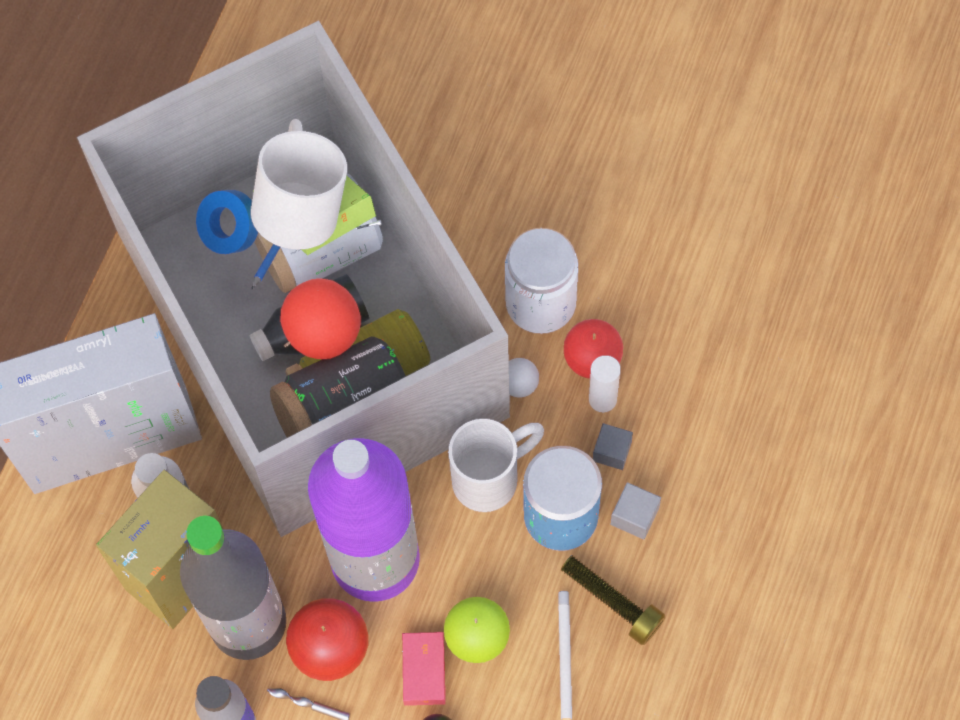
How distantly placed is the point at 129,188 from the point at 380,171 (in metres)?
0.260

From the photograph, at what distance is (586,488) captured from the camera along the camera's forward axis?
200.3 cm

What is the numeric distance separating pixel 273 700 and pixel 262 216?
1.529 feet

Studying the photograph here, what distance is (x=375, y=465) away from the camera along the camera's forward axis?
183.8cm

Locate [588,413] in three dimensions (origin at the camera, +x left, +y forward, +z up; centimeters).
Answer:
(-11.0, 214.8, -5.4)

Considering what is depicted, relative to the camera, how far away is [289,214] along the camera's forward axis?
1.996 m

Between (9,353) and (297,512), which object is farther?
(9,353)

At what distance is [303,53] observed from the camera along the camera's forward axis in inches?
82.22

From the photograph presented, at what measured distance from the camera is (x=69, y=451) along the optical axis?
2059 millimetres

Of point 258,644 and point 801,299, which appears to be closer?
point 258,644

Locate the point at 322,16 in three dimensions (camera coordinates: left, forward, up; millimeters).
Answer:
(173, 2324, 376)

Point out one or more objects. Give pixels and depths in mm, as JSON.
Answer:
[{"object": "box", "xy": [155, 546], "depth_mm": 1939}, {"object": "block", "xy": [635, 511], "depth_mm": 2070}]

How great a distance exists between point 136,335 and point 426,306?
0.342m

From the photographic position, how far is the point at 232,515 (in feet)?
6.943

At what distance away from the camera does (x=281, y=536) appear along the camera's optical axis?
210.5 centimetres

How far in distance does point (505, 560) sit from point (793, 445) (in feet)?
1.027

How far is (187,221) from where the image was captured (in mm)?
2233

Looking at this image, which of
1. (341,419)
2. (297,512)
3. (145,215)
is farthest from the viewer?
(145,215)
